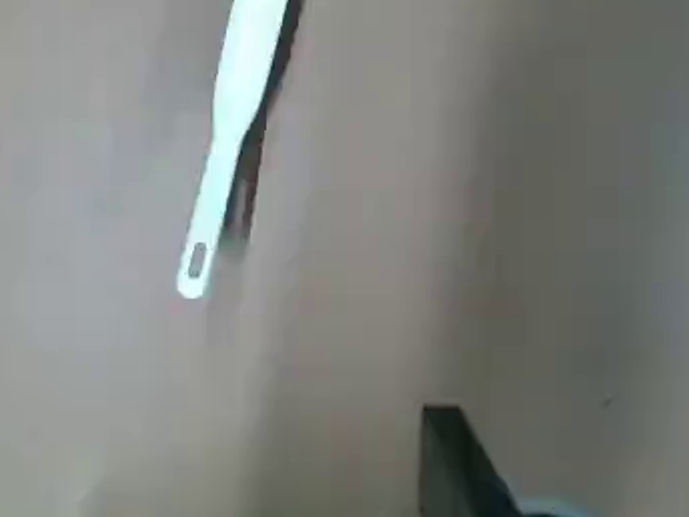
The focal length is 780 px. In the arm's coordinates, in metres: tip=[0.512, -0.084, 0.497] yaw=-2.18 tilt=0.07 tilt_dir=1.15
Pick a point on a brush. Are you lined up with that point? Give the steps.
Brush: at (235, 109)
Going straight down, the gripper lands at: (278, 143)
Gap right in the picture: about -0.031 m
Gap up in the picture: about 0.032 m
Picture right, in the arm's axes = (cos(yaw), sin(yaw)) = (cos(-2.18), sin(-2.18)) = (-0.572, -0.820)
Picture up, in the arm's axes = (-sin(yaw), cos(yaw)) = (0.820, -0.572)
Move = gap right * picture right + gap up * picture up = -0.031 * (-0.572, -0.820) + 0.032 * (0.820, -0.572) = (0.044, 0.007) m
New position = tip + move = (0.512, -0.084) + (0.044, 0.007) = (0.556, -0.077) m
Distance to move = sqrt(0.044^2 + 0.007^2) = 0.045 m
Lined up (within 0.02 m)? 0.045 >= 0.02, so no
